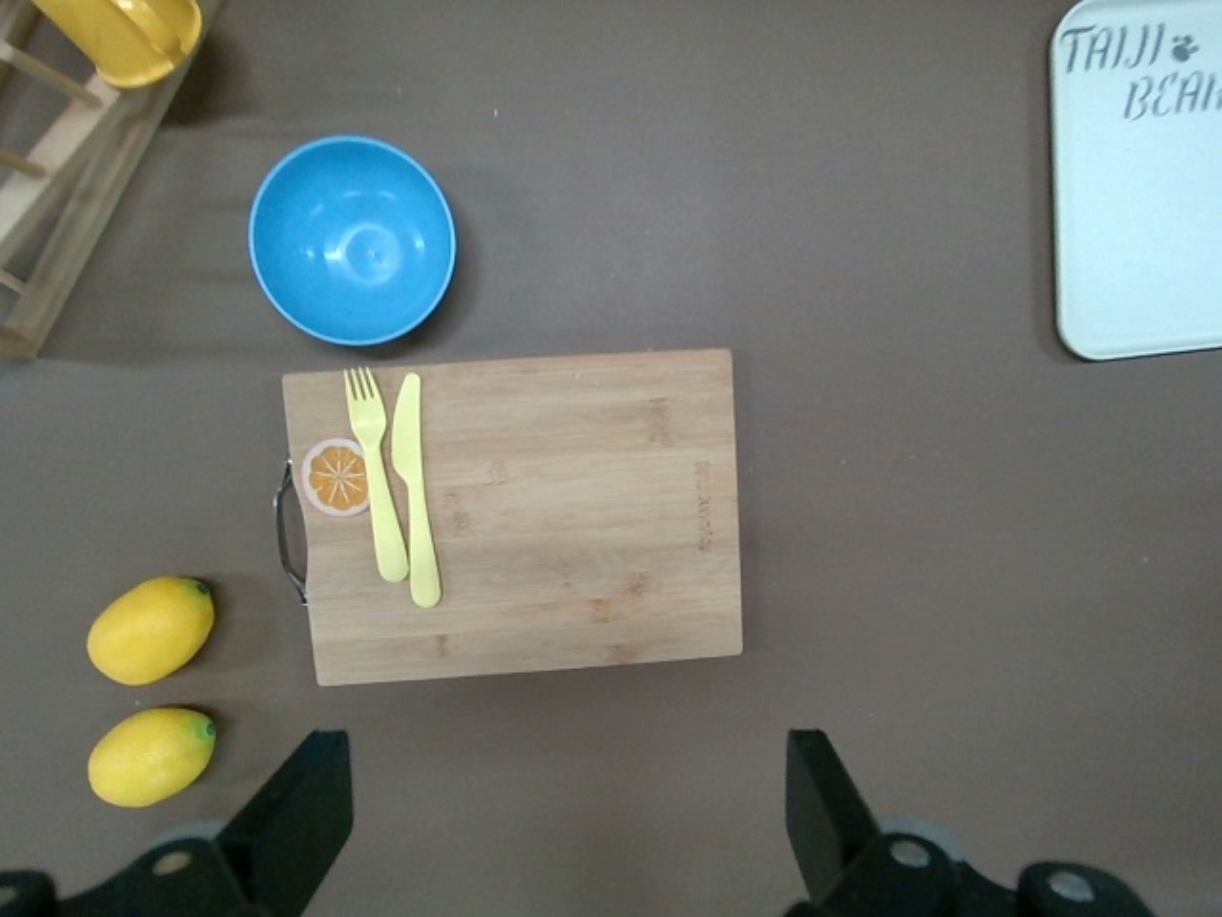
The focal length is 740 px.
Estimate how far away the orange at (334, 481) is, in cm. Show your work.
Physical size ≈ 5.6 cm
Edge pixels: (334, 438), (334, 514)
Apparent size = 514 - 438 = 76 px
Distance from the camera = focal length * physical size / apparent size = 740 * 5.6 / 76 = 54.5 cm
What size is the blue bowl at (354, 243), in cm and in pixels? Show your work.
Physical size ≈ 13.4 cm
Edge pixels: (277, 165), (427, 315)
Apparent size = sqrt((427 - 277)^2 + (315 - 165)^2) = 212 px
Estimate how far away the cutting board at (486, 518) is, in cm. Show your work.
Physical size ≈ 32.3 cm
Edge pixels: (303, 528), (736, 506)
Apparent size = sqrt((736 - 303)^2 + (528 - 506)^2) = 434 px
Distance from the camera = focal length * physical size / apparent size = 740 * 32.3 / 434 = 55.1 cm
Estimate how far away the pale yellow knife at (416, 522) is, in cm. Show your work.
Physical size ≈ 16.4 cm
Edge pixels: (403, 385), (424, 606)
Apparent size = sqrt((424 - 403)^2 + (606 - 385)^2) = 222 px
Distance from the camera = focal length * physical size / apparent size = 740 * 16.4 / 222 = 54.7 cm
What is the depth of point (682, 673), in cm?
58.9
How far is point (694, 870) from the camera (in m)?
0.609
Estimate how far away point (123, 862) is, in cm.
57.7
